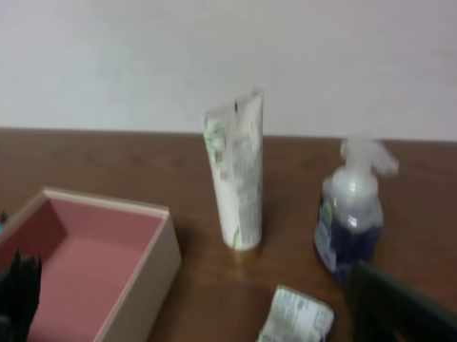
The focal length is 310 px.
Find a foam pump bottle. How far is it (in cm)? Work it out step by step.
Pixel: (349, 221)
Endpoints: (320, 202), (382, 218)
Size in pixels = sqrt((382 - 320)^2 + (218 - 202)^2) = 64 px
Real size ≈ 6.1 cm
Depth = focal length * real size / size in pixels = 310 * 6.1 / 64 = 29.5 cm
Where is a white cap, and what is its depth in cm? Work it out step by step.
Pixel: (364, 153)
Endpoints: (356, 202), (374, 140)
Size in pixels = sqrt((374 - 356)^2 + (202 - 140)^2) = 65 px
Real size ≈ 5.9 cm
Depth = focal length * real size / size in pixels = 310 * 5.9 / 65 = 28.1 cm
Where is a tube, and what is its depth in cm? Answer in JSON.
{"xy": [233, 120], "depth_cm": 28.6}
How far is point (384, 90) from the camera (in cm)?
50.8
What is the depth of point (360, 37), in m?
0.469
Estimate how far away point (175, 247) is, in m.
0.376
